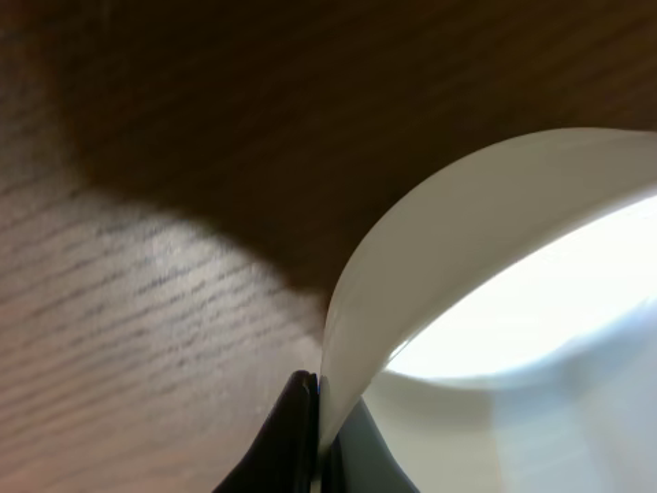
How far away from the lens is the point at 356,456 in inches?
2.46

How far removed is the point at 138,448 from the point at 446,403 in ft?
0.314

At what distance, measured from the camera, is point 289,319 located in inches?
4.52

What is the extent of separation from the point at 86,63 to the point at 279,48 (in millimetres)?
33

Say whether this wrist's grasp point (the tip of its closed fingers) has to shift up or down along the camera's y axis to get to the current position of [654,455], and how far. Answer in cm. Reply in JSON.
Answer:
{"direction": "down", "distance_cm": 2.8}

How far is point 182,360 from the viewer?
0.115m

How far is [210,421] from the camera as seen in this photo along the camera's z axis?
0.130 metres

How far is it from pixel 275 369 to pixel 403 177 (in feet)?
0.208

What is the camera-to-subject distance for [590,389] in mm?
142

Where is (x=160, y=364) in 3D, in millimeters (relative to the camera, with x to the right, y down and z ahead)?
(-44, 31, 114)

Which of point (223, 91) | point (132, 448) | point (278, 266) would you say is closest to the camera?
point (223, 91)

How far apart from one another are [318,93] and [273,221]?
2.9 centimetres

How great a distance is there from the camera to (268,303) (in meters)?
0.110

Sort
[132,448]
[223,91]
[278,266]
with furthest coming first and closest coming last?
[132,448] > [278,266] > [223,91]

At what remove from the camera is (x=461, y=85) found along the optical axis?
0.090m

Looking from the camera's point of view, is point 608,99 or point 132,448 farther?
point 132,448

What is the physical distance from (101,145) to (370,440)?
0.070 meters

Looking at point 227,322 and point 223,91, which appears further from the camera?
point 227,322

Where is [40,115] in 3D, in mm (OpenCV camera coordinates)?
(-52, -23, 77)

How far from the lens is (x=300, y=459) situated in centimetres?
6.4

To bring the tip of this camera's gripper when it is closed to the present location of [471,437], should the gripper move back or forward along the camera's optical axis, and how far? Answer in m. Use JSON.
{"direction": "forward", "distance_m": 0.048}

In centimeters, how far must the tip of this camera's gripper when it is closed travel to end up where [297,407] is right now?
1.9

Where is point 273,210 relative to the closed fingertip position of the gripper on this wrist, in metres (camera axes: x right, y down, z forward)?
(-0.009, -0.042, 0.002)

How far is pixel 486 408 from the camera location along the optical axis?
14.5 cm

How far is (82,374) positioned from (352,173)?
0.085 metres

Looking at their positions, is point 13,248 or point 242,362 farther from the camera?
point 242,362

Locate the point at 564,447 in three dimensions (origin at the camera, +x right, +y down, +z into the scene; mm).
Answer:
(75, 64, 143)
